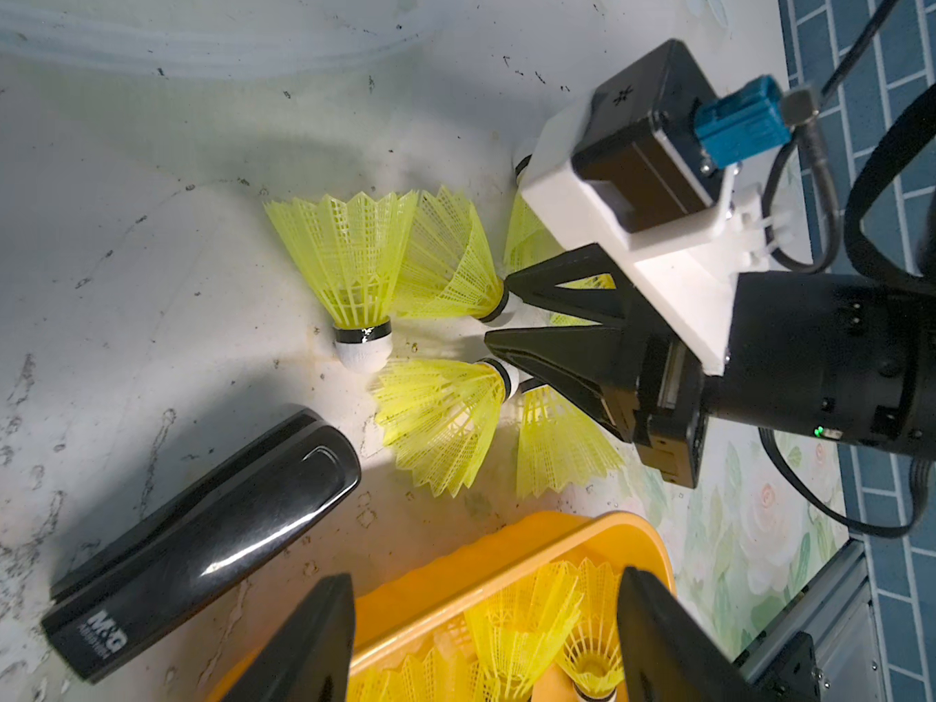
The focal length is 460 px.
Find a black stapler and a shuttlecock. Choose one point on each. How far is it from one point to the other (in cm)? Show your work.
Black stapler: pixel (199, 545), depth ≈ 15.5 cm
Shuttlecock: pixel (346, 241), depth ≈ 20.2 cm
Difference across the image ≈ 10.8 cm
Depth difference = 20.2 − 15.5 = 4.7 cm
Total distance = √(difference across the image² + depth difference²) = √(10.8² + 4.7²) = 11.8 cm
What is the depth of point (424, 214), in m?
0.22
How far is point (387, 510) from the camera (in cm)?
23.4
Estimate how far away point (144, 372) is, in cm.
18.1
